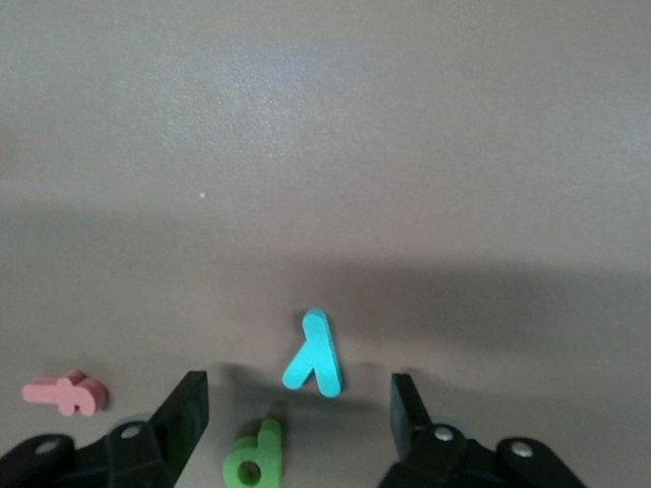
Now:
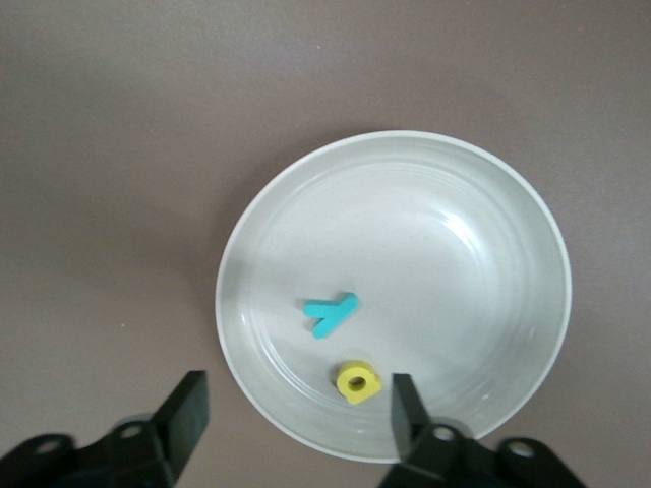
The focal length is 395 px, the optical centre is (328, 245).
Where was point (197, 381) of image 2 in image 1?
on the gripper
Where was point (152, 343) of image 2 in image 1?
out of view
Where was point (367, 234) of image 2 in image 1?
out of view
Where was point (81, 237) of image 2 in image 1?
[579, 395]
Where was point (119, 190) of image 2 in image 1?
[627, 309]
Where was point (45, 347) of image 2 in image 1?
out of view
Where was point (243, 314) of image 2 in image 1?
out of view
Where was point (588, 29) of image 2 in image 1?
out of view
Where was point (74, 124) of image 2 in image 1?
[544, 238]
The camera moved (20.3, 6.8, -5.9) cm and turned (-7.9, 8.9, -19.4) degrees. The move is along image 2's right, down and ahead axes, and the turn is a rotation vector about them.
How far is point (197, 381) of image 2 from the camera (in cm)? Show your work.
Match in image 1: it moves with the camera, so can't triangulate
Depth by eye ≈ 14.3 cm
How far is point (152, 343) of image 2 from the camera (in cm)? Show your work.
Match in image 1: out of view, so can't triangulate
Depth by eye ≈ 25.4 cm
